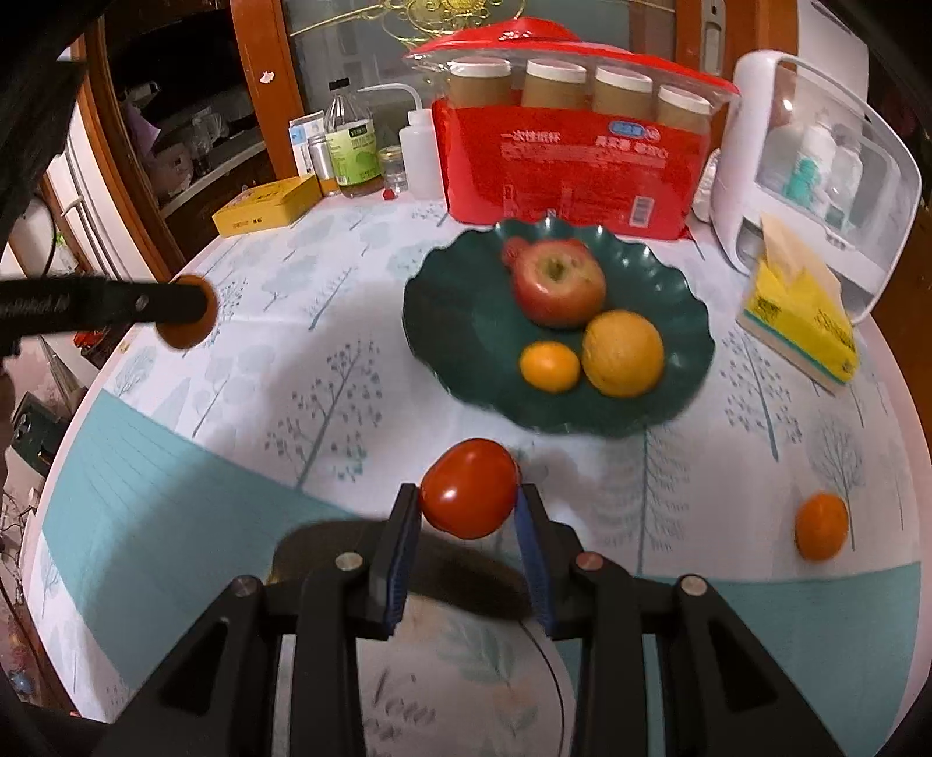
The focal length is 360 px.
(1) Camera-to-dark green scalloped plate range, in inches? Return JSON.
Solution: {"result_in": 10}
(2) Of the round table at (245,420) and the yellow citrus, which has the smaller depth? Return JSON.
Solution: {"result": "yellow citrus"}
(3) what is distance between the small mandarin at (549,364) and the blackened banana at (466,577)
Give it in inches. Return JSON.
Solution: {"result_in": 5}
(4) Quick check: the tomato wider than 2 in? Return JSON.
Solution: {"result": false}
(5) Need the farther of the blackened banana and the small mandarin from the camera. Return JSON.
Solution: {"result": "small mandarin"}
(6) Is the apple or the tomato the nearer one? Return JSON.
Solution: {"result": "tomato"}
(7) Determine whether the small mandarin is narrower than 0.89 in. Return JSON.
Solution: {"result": false}
